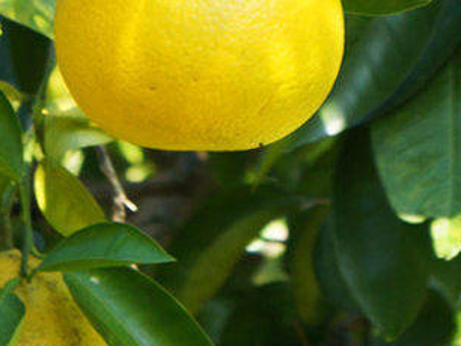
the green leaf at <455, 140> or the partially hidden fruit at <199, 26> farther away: green leaf
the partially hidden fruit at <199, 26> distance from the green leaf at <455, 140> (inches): 9.3
